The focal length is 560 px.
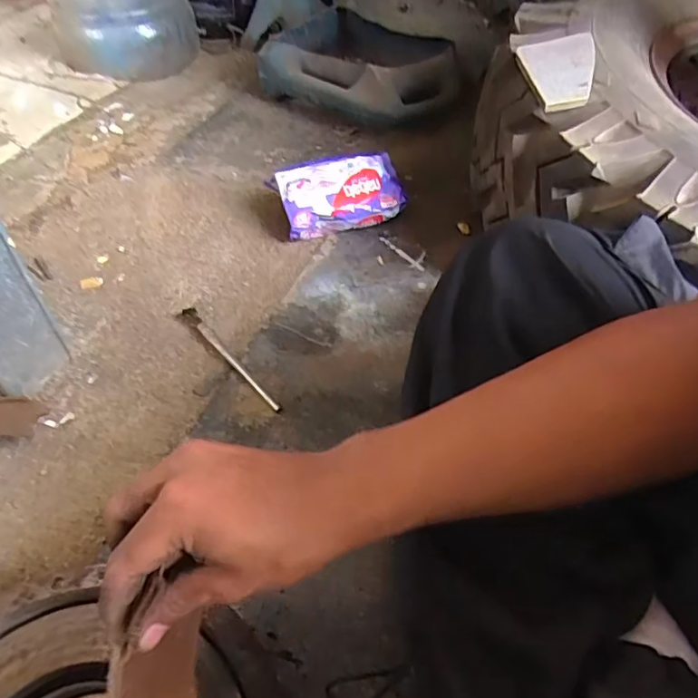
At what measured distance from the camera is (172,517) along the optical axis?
0.867ft

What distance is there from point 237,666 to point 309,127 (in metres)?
0.747

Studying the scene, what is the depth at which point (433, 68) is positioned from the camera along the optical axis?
0.819 metres

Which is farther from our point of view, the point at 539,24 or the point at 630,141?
the point at 539,24

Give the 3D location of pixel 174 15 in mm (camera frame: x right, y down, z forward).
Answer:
(-287, -548, 923)

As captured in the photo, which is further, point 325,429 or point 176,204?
point 176,204

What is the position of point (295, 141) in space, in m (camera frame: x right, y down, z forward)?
(-0.081, -0.310, 0.838)

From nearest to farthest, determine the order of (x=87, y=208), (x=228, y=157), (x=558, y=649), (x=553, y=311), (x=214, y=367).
(x=558, y=649)
(x=553, y=311)
(x=214, y=367)
(x=87, y=208)
(x=228, y=157)

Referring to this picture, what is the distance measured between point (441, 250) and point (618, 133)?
23.9 cm

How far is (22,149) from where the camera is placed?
2.618 feet

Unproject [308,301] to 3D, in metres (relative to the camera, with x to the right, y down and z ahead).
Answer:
(-0.046, -0.055, 0.646)

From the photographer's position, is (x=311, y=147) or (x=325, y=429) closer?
(x=325, y=429)

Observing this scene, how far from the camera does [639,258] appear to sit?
0.386 metres

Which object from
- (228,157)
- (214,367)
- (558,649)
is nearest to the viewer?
(558,649)

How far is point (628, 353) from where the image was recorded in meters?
0.299

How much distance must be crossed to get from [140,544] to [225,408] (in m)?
0.294

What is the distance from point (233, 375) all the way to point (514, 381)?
1.111ft

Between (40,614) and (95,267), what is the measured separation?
1.323ft

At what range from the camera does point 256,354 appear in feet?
1.954

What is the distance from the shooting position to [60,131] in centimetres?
83.5

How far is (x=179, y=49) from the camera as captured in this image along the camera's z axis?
3.075ft

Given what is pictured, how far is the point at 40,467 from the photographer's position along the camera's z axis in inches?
19.97

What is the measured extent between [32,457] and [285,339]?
266mm
